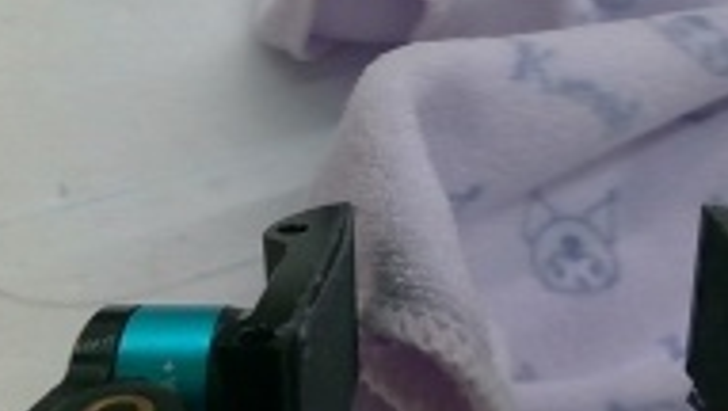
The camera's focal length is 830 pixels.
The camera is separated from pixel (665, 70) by 16.0 centimetres.
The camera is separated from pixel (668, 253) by 15.9 centimetres.
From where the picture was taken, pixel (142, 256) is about 15.7 centimetres away.
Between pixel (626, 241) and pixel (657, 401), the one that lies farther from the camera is pixel (626, 241).
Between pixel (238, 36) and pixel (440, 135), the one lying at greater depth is pixel (238, 36).
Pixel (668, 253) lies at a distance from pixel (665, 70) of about 3.6 centimetres.
